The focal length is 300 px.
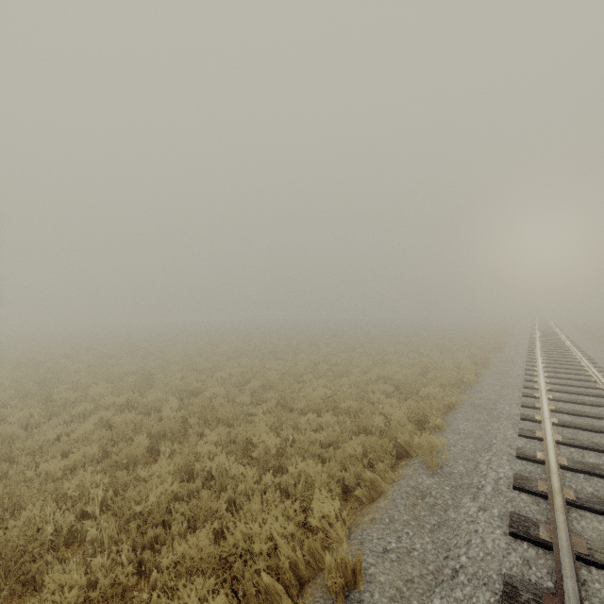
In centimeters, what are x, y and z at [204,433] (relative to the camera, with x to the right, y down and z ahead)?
(-235, 317, 727)

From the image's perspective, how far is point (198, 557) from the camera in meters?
3.29

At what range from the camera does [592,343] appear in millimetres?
21484

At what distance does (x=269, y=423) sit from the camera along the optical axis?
7.63m

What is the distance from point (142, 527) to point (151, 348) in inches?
729

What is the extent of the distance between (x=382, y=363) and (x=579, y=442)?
9.19 meters

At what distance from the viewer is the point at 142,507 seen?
14.2 feet

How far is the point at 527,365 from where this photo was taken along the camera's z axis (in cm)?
1288

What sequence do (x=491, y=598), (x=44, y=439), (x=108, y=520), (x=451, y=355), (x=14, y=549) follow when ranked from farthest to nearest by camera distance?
(x=451, y=355)
(x=44, y=439)
(x=108, y=520)
(x=14, y=549)
(x=491, y=598)

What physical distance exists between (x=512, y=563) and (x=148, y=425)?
7.12 meters

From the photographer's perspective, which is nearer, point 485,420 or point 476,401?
point 485,420

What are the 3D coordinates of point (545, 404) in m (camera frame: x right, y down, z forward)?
(5.85, 2.46, 7.24)

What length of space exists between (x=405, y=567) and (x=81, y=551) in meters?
4.18

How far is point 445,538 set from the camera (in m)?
3.62

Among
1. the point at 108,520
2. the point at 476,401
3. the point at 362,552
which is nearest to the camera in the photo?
the point at 362,552

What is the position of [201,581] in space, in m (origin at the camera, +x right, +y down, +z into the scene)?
(-1.03, 2.86, 3.08)

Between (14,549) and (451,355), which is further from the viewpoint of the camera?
(451,355)

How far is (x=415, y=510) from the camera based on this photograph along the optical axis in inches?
162

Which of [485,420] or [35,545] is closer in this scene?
[35,545]

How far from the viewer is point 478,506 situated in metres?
4.03

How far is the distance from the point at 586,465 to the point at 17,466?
1011 centimetres

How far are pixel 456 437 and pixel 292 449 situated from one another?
3.47 metres
